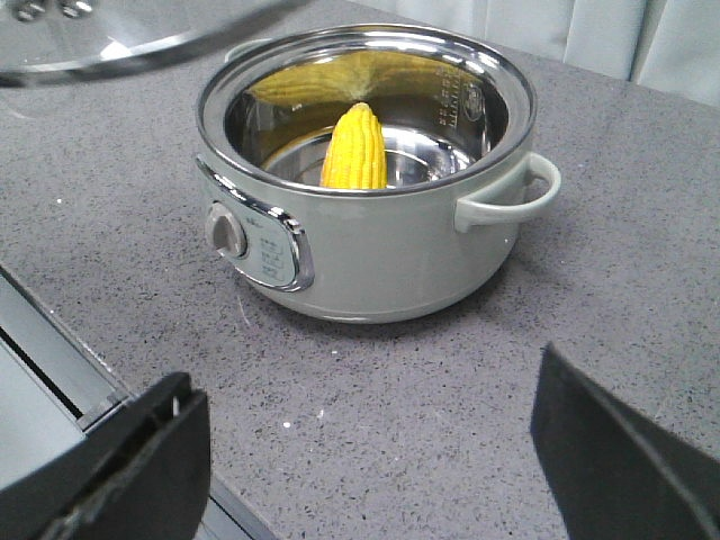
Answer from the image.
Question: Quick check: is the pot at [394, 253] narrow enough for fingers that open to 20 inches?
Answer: Yes

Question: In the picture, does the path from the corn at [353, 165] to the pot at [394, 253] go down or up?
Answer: Down

